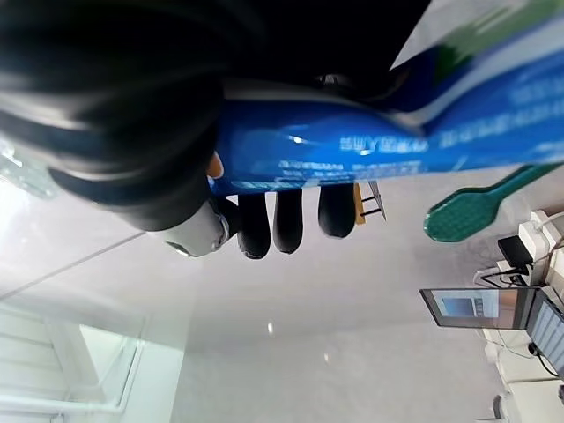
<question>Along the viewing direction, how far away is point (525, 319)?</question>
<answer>744 millimeters</answer>
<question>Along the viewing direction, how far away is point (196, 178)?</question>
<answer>73 millimeters</answer>
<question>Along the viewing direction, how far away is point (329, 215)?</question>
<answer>134 millimeters</answer>
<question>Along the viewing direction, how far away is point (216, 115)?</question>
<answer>65 millimeters</answer>
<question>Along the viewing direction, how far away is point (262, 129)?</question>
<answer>70 millimeters</answer>
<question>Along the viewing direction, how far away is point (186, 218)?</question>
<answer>88 millimeters</answer>
